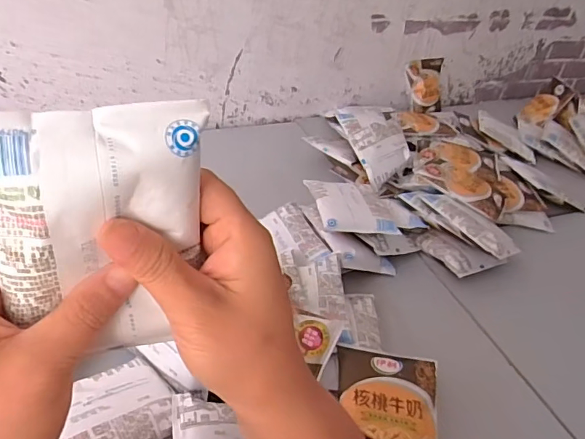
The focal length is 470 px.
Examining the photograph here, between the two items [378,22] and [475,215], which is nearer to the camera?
[475,215]

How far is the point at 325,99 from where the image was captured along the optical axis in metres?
0.980

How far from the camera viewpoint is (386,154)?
0.724 meters

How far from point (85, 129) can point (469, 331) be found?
1.753 ft

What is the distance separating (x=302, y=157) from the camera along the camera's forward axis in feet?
2.575

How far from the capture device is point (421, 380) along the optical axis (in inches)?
18.23

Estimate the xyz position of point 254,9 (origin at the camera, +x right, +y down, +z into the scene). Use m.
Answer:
(-0.066, -0.362, 0.814)

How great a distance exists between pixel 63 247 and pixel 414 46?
3.091 feet

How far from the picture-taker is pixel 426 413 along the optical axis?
43.9 centimetres

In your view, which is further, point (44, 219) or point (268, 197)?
point (268, 197)

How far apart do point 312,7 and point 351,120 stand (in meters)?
0.221

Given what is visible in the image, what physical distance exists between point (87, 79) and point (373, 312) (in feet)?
1.945

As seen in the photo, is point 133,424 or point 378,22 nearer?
point 133,424

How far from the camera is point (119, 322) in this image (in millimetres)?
223

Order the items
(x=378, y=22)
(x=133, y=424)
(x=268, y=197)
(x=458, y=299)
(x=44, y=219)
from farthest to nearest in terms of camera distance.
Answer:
(x=378, y=22)
(x=268, y=197)
(x=458, y=299)
(x=133, y=424)
(x=44, y=219)

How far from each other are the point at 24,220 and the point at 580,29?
1.324m

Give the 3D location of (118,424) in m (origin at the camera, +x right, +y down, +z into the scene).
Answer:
(-0.136, 0.160, 0.362)

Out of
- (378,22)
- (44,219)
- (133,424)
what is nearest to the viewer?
(44,219)

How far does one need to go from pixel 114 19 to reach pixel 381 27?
498 millimetres

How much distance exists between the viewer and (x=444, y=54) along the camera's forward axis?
1.028 m

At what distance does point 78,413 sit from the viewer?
36.5 centimetres

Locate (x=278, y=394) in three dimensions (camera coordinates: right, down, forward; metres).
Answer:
(-0.007, 0.079, 0.212)

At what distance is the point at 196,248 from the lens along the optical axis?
22.8 centimetres
